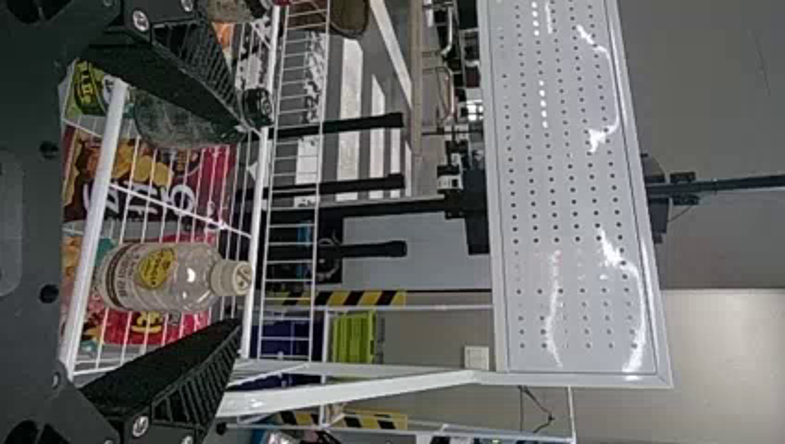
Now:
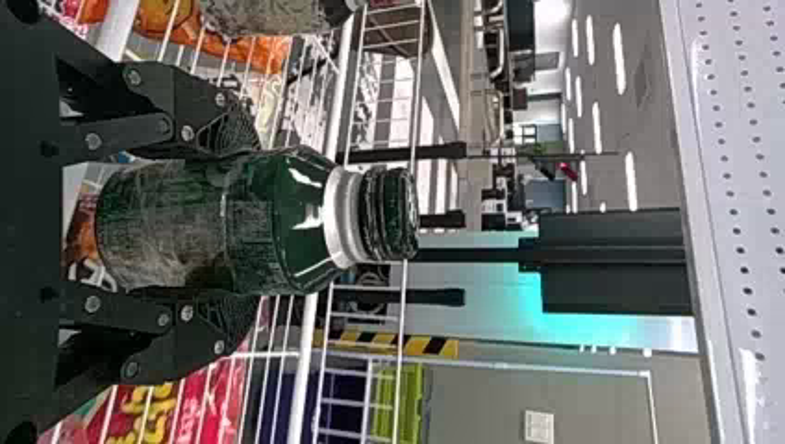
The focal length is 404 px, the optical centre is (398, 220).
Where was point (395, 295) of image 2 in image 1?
[346, 249]
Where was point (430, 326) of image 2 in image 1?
[379, 280]
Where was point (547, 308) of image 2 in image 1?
[472, 249]
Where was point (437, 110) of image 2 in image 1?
[389, 88]
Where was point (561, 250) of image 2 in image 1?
[480, 197]
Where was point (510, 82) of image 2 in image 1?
[461, 60]
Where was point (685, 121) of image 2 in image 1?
[487, 74]
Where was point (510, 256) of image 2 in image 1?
[437, 206]
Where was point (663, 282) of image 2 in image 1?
hidden
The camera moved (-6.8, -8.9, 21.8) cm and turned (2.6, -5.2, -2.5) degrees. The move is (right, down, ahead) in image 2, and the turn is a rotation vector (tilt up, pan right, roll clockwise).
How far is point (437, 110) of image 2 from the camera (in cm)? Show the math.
Same point in image 1: (389, 88)
Lens distortion: small
Without the rotation = (389, 88) rotated by (-2.6, 5.2, 2.5) degrees = (431, 108)
Disparity in x = 431 − 437 = -6 px, too small to triangulate
Depth ≈ 532.8 cm
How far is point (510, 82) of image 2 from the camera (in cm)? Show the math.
Same point in image 1: (461, 60)
Lens distortion: small
Without the rotation = (461, 60) rotated by (-2.6, 5.2, 2.5) degrees = (504, 82)
Disparity in x = 504 − 510 = -6 px, too small to triangulate
Depth ≈ 870.5 cm
